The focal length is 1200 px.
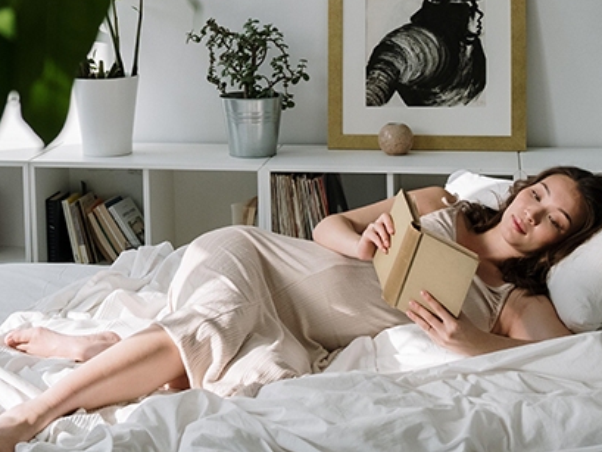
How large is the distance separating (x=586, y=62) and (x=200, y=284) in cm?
175

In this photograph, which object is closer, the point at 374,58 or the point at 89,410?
the point at 89,410

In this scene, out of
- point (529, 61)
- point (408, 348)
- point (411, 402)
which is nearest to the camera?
point (411, 402)

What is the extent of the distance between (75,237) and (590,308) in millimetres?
1686

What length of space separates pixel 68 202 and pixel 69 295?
1047mm

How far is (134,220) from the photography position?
368cm

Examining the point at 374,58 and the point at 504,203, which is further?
the point at 374,58

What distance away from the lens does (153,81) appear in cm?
379

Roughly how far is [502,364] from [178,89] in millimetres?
1880

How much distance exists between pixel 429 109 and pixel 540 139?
0.34 m

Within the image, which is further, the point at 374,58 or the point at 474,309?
the point at 374,58

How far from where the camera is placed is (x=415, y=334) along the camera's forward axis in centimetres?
237

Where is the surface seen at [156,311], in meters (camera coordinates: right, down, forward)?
(-0.30, 0.18, 2.47)

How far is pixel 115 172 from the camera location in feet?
12.7

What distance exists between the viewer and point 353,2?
144 inches

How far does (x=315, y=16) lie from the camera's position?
370 centimetres

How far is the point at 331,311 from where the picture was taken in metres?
2.48

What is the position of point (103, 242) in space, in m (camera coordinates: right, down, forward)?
(-0.60, 0.05, 3.63)

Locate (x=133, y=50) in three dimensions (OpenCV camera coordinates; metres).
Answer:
(-0.52, -0.55, 3.74)

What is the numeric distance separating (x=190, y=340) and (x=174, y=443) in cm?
38

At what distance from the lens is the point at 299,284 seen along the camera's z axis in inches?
98.8

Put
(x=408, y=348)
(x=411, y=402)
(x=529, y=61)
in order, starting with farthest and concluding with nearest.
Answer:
(x=529, y=61)
(x=408, y=348)
(x=411, y=402)

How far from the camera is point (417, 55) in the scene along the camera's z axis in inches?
145
